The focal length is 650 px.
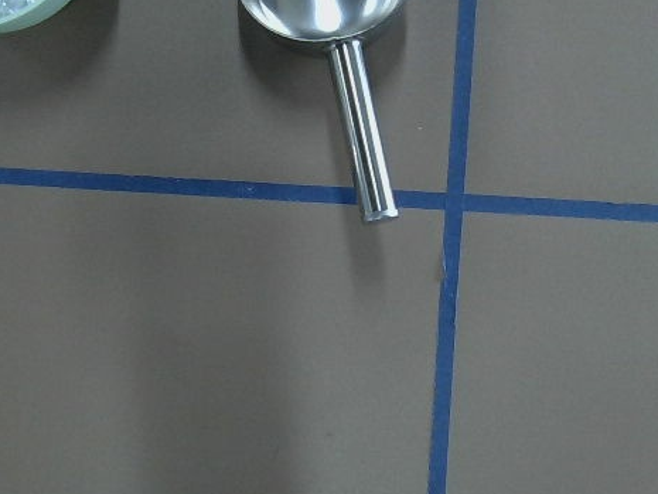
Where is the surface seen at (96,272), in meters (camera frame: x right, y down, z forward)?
(-0.137, 0.015, 0.380)

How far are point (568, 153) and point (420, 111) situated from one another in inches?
3.40

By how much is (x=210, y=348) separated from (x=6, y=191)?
0.506ft

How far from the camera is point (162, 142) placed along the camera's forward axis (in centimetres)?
38.0

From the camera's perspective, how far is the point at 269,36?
0.346 meters

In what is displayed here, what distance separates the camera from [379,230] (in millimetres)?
379

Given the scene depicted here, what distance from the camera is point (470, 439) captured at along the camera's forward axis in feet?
1.246

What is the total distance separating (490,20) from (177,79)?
0.184 metres

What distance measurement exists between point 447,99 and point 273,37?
0.106 metres

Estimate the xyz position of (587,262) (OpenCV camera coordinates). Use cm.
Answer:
(14.6, 0.9, 37.9)

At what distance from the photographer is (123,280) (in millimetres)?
380

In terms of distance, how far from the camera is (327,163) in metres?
0.379

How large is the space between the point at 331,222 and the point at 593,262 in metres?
0.149

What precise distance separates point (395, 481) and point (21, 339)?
0.767 feet

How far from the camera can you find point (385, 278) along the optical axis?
0.379 m

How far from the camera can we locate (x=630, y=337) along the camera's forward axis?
379mm

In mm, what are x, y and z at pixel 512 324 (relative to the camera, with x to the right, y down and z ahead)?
(104, 44, 379)

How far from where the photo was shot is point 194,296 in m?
0.380
